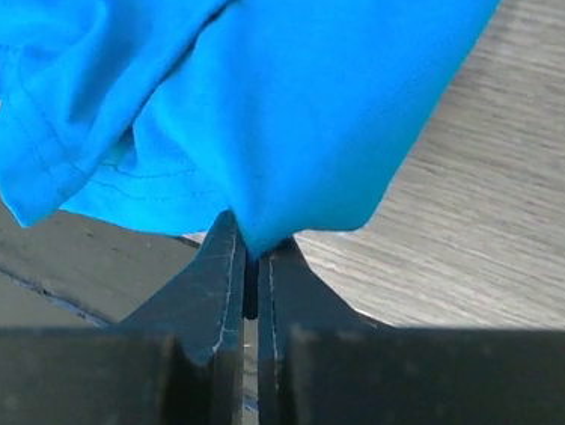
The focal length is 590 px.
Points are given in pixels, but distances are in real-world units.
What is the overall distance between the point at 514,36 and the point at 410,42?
0.109 feet

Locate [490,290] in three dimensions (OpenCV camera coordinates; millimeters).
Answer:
(70, 26, 202)

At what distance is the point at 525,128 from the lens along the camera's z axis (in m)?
0.182

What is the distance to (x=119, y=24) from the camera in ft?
0.611

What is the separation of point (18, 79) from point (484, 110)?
14.5cm

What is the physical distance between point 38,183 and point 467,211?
0.446 ft

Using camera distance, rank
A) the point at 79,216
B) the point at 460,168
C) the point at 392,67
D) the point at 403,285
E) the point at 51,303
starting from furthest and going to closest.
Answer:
the point at 51,303 > the point at 79,216 > the point at 403,285 > the point at 460,168 > the point at 392,67

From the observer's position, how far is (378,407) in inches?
1.38

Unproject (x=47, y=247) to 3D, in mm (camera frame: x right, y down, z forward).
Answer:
(-116, 17, 290)

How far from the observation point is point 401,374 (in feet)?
0.112

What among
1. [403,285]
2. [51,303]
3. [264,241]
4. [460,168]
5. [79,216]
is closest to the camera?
[264,241]

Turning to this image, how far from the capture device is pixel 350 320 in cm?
8.6

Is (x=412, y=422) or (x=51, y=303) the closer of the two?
(x=412, y=422)

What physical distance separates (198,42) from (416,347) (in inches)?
6.55

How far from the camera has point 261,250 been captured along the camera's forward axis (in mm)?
120

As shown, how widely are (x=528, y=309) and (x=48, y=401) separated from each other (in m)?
0.192

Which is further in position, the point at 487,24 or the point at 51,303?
the point at 51,303

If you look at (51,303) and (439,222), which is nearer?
(439,222)

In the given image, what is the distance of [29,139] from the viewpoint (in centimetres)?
17.0

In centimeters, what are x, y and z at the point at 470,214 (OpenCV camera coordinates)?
(6.2, 0.0, 19.7)

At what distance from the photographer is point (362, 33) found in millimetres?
174

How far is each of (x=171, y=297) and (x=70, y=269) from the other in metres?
0.212

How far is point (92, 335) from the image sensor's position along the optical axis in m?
0.038
